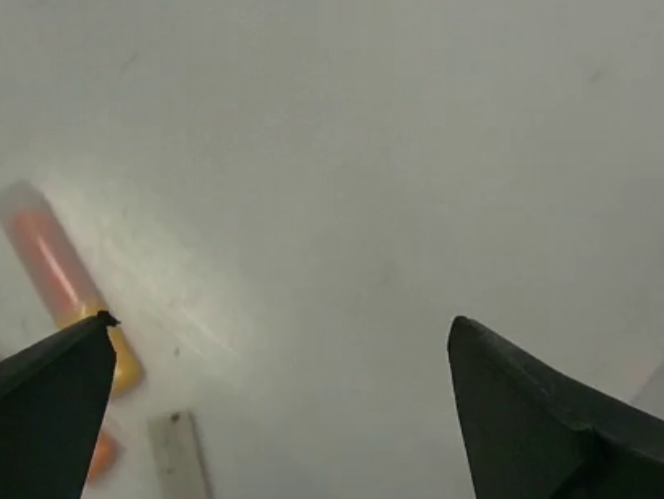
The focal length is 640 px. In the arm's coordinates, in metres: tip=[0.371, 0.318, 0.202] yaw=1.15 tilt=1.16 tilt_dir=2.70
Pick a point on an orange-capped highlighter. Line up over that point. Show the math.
Orange-capped highlighter: at (60, 279)
Going straight down, the gripper lands at: (280, 390)
Offset right in the image ≈ -0.110 m
Offset up in the image ≈ 0.052 m
Image right, in the arm's axes = (cos(yaw), sin(yaw)) = (cos(1.15), sin(1.15)) = (0.408, 0.913)
Image up, in the arm's axes = (-sin(yaw), cos(yaw)) = (-0.913, 0.408)
Move = offset right × image right + offset up × image up = -0.110 × (0.408, 0.913) + 0.052 × (-0.913, 0.408) = (-0.092, -0.079) m
Goal = tip + move = (0.371, 0.318) + (-0.092, -0.079) = (0.279, 0.239) m
Length of the move = √((-0.092)² + (-0.079)²) = 0.121 m
Lined up before moving (within 0.02 m)? 0.121 ≥ 0.02, so no
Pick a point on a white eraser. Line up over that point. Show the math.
White eraser: at (172, 430)
Going straight down, the gripper lands at: (280, 390)
Offset right in the image ≈ -0.052 m
Offset up in the image ≈ -0.020 m
Image right, in the arm's axes = (cos(yaw), sin(yaw)) = (cos(1.15), sin(1.15)) = (0.408, 0.913)
Image up, in the arm's axes = (-sin(yaw), cos(yaw)) = (-0.913, 0.408)
Move = offset right × image right + offset up × image up = -0.052 × (0.408, 0.913) + (-0.020) × (-0.913, 0.408) = (-0.003, -0.056) m
Goal = tip + move = (0.371, 0.318) + (-0.003, -0.056) = (0.368, 0.262) m
Length of the move = √((-0.003)² + (-0.056)²) = 0.056 m
Lined up before moving (within 0.02 m)? 0.056 ≥ 0.02, so no
